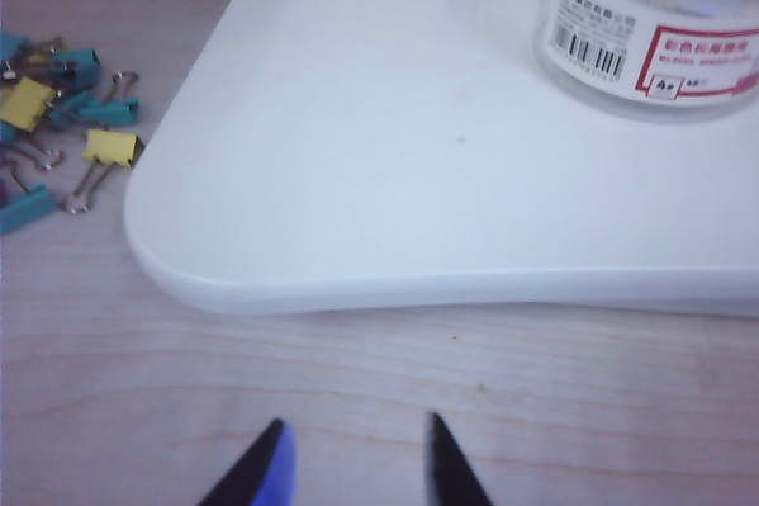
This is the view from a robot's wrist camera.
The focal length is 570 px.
1. Should the camera pan right to bring the blue clip seen at column 80, row 77 to the centre of the shot?
no
2. Nudging the teal clip seen at column 110, row 112 sideways with fingers on its right side in the camera's view: away from the gripper or toward the gripper?
away from the gripper
3. For someone facing the lens head-on, which arm, right or left, could reach the yellow clip seen at column 23, row 107 without crossing their body?
right
